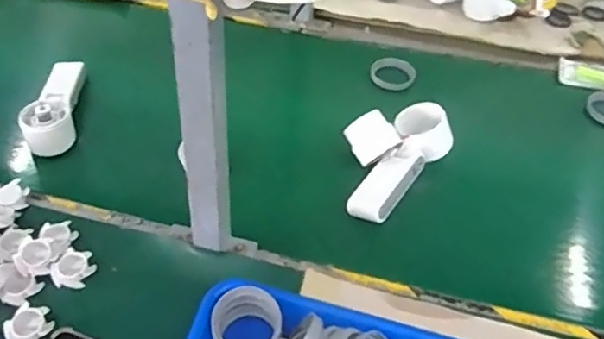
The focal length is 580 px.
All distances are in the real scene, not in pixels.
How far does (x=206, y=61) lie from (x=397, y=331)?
0.941ft

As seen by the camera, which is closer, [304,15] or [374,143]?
[374,143]

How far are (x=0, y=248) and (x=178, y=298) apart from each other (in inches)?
7.63

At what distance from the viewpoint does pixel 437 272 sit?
0.876 meters

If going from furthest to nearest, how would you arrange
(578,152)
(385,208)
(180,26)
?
1. (578,152)
2. (385,208)
3. (180,26)

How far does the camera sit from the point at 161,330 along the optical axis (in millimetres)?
535

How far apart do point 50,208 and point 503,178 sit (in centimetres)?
61.6

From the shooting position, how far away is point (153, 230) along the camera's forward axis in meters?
0.619

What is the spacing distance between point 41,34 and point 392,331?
0.753 m

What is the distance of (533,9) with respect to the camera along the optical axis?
93.0 centimetres

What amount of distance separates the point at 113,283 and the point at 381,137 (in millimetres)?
343

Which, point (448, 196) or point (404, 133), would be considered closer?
point (404, 133)

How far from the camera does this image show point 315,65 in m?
0.881

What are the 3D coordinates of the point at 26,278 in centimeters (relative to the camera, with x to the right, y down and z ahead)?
(-26.7, 10.5, 55.3)

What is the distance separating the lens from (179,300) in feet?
1.834

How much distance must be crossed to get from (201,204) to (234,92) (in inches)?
14.93

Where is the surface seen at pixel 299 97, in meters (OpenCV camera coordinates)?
(-0.005, -0.111, 0.892)

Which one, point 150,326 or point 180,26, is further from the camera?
point 150,326

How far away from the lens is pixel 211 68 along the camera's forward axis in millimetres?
423

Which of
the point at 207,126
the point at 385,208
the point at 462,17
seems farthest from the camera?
the point at 462,17

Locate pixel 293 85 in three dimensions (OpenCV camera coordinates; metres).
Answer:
(-0.014, -0.129, 0.890)

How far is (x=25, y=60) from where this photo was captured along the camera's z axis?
903mm

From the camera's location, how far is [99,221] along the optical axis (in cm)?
62.1
